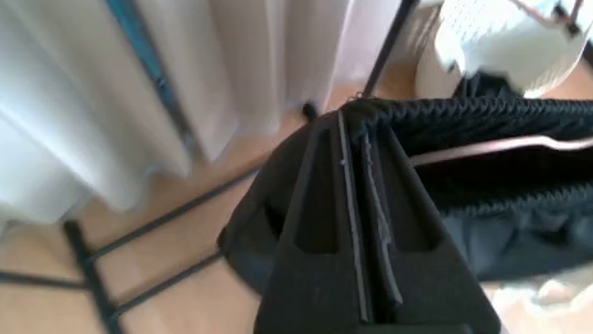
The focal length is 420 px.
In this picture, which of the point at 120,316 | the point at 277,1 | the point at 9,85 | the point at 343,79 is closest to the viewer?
the point at 9,85

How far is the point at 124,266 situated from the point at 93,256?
87mm

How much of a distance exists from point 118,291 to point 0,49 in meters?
0.781

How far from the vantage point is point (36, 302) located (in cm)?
116.7

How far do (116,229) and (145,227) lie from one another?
7.8 centimetres

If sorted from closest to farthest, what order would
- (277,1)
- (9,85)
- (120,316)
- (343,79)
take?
(9,85) < (277,1) < (120,316) < (343,79)

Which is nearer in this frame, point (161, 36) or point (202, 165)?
point (161, 36)

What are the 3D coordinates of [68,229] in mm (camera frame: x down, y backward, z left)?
(175, -1211, 639)

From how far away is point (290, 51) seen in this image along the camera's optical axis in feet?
3.440

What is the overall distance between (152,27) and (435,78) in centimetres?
88.2

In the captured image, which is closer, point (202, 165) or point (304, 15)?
point (304, 15)

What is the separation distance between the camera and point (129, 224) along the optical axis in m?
1.231

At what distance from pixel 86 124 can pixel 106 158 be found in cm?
14.7

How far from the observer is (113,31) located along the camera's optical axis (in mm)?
615

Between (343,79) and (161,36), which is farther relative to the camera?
(343,79)

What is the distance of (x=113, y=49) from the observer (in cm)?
65.8

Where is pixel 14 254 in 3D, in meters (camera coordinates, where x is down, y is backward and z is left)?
(0.238, -1.196, 0.775)

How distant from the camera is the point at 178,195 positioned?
126.5 centimetres

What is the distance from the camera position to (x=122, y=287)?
1.181m

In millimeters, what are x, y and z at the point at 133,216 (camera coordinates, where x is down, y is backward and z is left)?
(143, -1239, 470)

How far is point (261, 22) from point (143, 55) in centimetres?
22.3

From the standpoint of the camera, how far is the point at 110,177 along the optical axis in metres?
1.045

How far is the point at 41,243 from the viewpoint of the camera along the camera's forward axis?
120.7 cm
